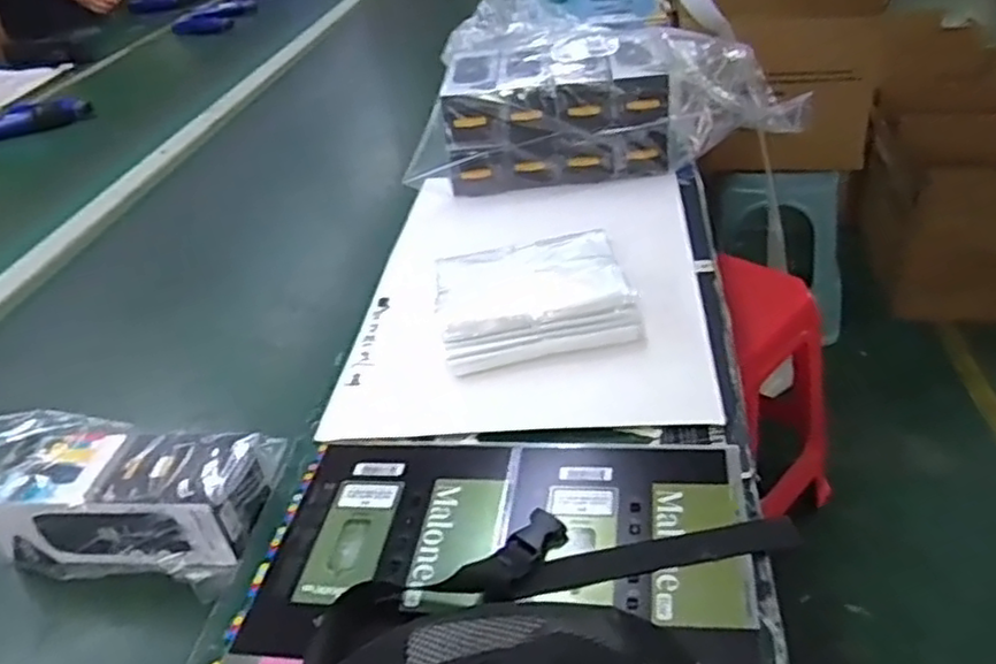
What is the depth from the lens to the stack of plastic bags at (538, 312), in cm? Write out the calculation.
Edges: (437, 325), (632, 287)
True size across the line of sight ≈ 20.5 cm
Apparent size = √((632 - 437)² + (325 - 287)²) = 199 px
Focal length ≈ 750 px
Distance = focal length × true size / apparent size = 750 × 20.5 / 199 = 77.3 cm
